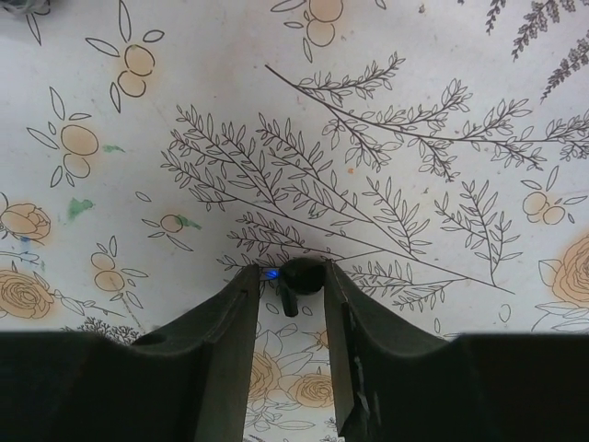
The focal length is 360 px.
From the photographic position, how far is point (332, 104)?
12.1 centimetres

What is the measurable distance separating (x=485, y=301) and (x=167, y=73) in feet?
0.52

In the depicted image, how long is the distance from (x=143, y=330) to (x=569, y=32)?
198 millimetres

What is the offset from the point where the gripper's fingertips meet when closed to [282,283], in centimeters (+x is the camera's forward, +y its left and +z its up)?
(0.1, 0.4, -0.5)

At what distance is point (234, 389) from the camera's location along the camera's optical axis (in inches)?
3.37

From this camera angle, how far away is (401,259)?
0.490 ft

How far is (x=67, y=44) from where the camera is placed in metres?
0.11

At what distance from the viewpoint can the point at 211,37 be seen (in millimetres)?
112

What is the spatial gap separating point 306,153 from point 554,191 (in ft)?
0.31

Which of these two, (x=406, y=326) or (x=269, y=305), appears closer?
(x=406, y=326)

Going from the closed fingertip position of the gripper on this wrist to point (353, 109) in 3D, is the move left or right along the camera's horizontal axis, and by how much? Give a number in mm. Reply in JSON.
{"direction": "right", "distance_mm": 21}

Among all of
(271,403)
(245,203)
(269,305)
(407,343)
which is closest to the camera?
(407,343)

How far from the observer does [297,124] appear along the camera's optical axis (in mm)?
124

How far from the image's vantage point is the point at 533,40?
112mm

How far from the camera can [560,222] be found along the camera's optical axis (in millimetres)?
141

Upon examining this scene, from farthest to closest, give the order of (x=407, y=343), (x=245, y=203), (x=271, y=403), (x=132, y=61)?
(x=271, y=403) > (x=245, y=203) > (x=132, y=61) > (x=407, y=343)

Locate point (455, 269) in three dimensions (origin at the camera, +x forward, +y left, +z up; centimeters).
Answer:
(15.2, -6.7, -1.9)

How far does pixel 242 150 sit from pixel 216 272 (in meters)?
0.05

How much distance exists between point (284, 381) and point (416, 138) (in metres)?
0.13

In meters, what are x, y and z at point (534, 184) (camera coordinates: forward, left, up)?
(0.134, -0.090, 0.015)

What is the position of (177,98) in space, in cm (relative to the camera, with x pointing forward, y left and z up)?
(12.0, 3.9, 4.2)

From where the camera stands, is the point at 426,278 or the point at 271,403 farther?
the point at 271,403

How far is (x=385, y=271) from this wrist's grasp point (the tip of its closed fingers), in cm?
3.9

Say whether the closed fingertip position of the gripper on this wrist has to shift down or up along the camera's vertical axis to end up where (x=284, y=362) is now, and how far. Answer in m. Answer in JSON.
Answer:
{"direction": "down", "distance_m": 0.048}

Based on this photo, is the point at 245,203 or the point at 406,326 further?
the point at 245,203

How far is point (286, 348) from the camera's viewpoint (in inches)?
6.81

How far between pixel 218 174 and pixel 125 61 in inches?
1.83
